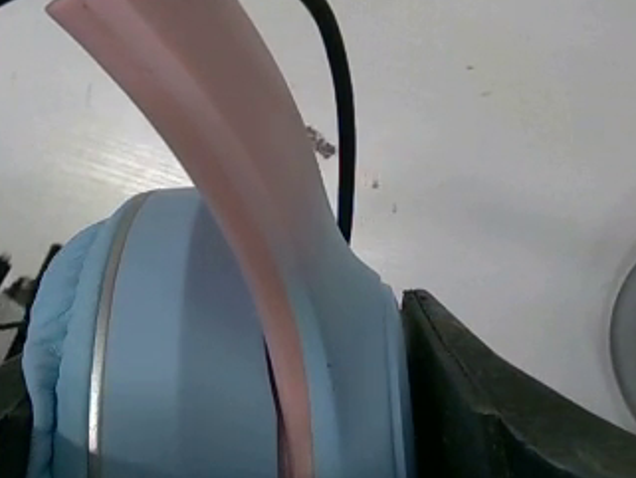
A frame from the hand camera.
The distance between the lens and the spot at (232,177) is 85mm.
The estimated depth of the spot at (381,52) from the camera is 521mm.
Between the spot at (62,399) and the spot at (381,52), the distance is 457mm.
Of the spot at (161,262) and the spot at (34,205), the more distant from the viewpoint is the spot at (34,205).
The z-distance from the camera to the spot at (609,290) is 488mm.
